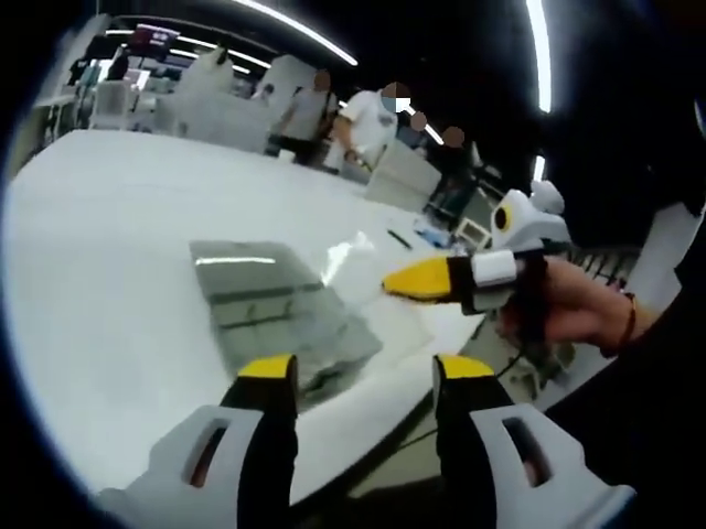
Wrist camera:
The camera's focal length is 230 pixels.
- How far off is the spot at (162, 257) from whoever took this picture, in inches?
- Roughly 9.4 inches from the viewpoint.
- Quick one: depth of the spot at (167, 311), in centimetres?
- 18.7 centimetres.
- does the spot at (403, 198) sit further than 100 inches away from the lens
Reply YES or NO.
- NO
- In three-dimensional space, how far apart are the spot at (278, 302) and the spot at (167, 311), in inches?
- They're about 5.5 inches apart.
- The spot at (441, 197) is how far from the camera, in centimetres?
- Approximately 212.2 centimetres.
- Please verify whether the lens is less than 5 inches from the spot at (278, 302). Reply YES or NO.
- NO
